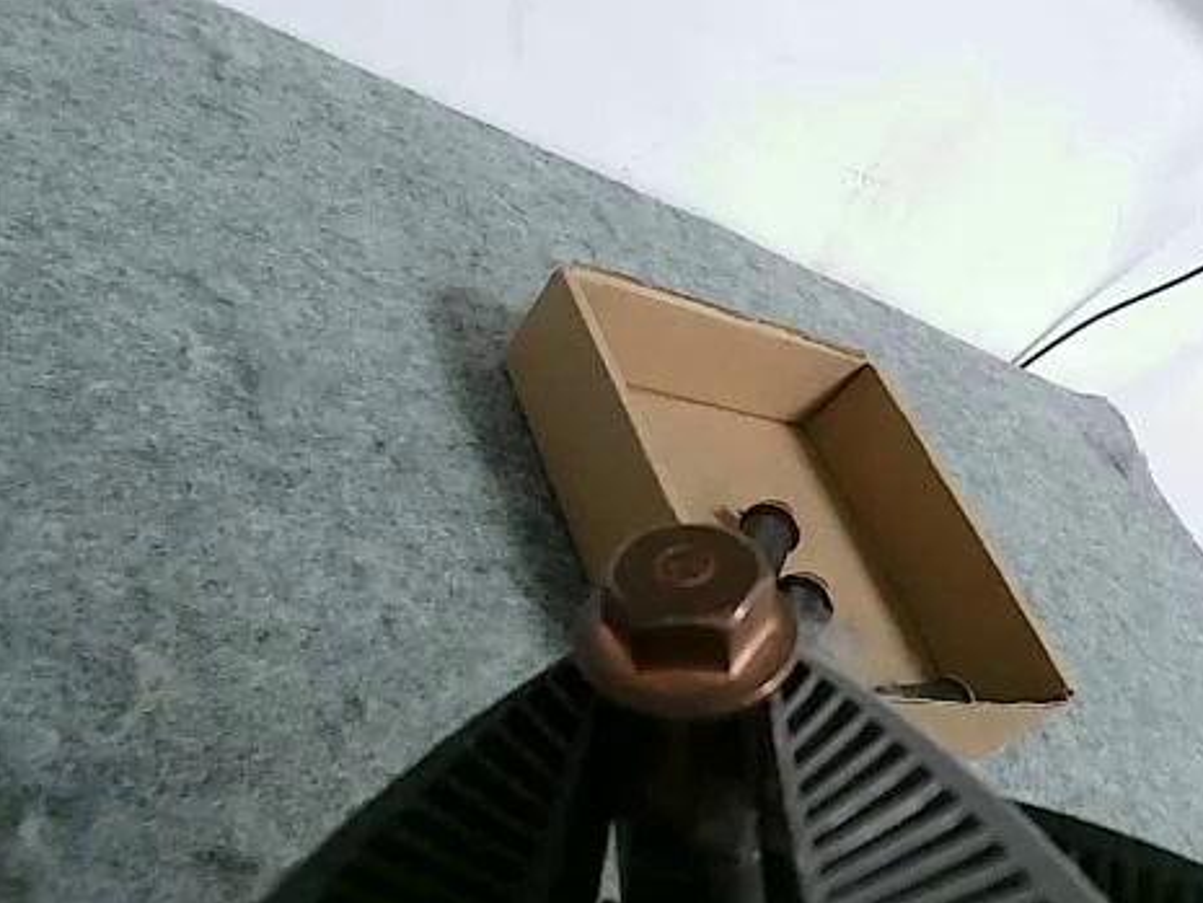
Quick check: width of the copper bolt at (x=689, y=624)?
Something like 21 millimeters.
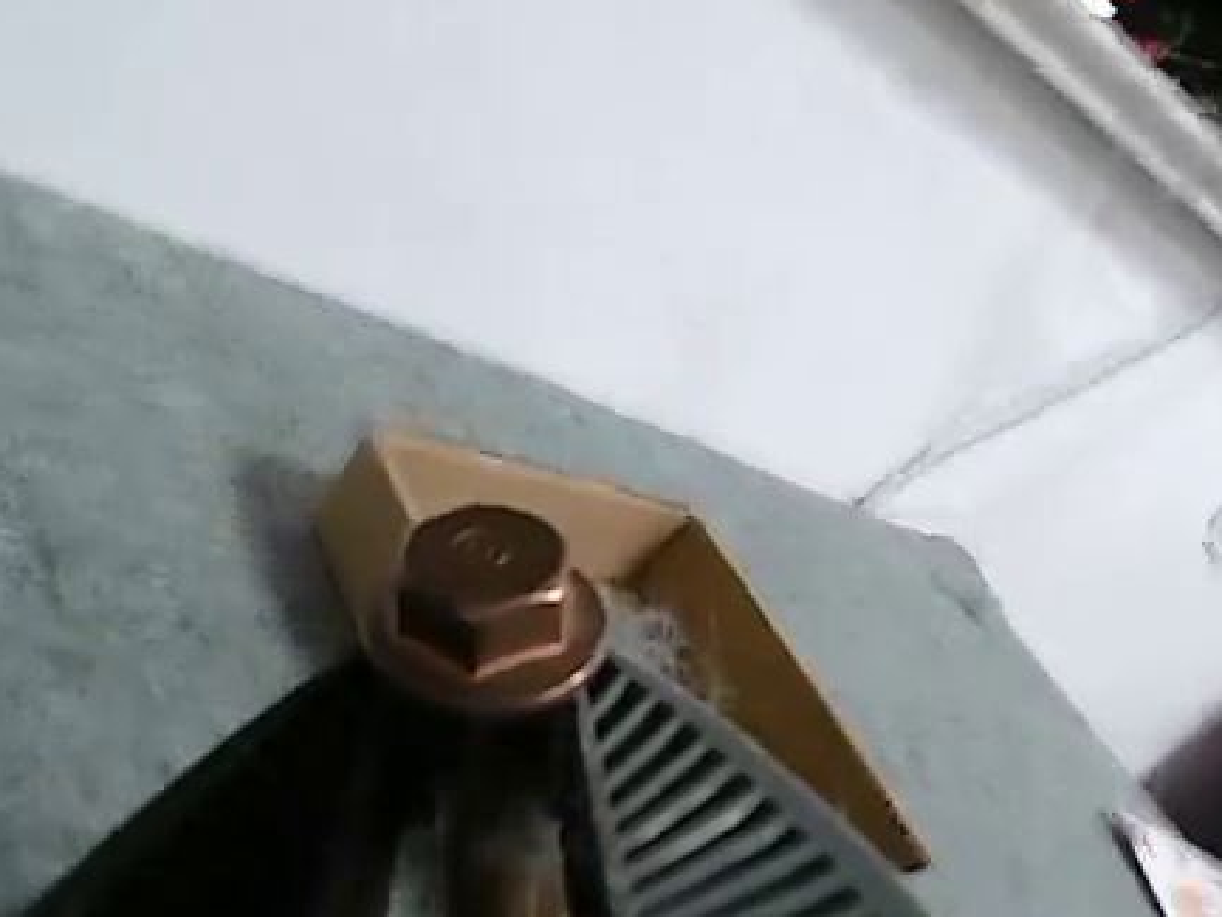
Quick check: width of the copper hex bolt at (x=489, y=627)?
Something like 20 millimeters.
